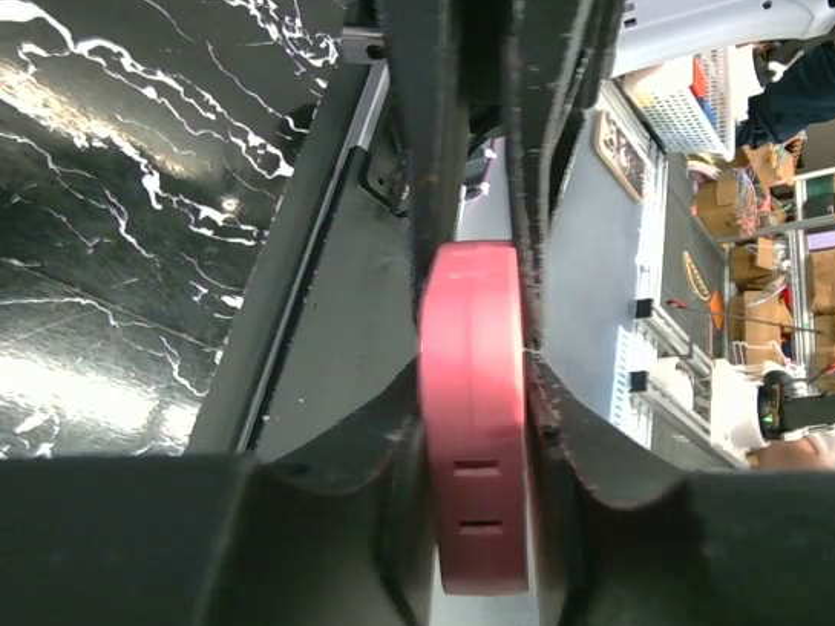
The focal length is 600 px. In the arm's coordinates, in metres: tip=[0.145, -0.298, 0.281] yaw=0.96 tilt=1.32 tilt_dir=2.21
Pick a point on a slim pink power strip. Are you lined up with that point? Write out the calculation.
Slim pink power strip: at (475, 417)
Going straight down, the gripper lands at: (83, 410)
Error right in the image ≈ -0.040 m (measured parallel to the ground, though from here the point appears right of the landing spot)
Error up in the image ≈ -0.018 m
Image right, in the arm's axes = (cos(yaw), sin(yaw)) = (cos(0.96), sin(0.96)) = (0.574, 0.819)
Image up, in the arm's axes = (-sin(yaw), cos(yaw)) = (-0.819, 0.574)
Move = error right · image right + error up · image up = -0.040 · (0.574, 0.819) + (-0.018) · (-0.819, 0.574) = (-0.008, -0.043) m
Goal = tip + move = (0.145, -0.298) + (-0.008, -0.043) = (0.137, -0.341) m
Distance to move = √((-0.008)² + (-0.043)²) = 0.044 m
Lined up (within 0.02 m)? 0.044 ≥ 0.02, so no
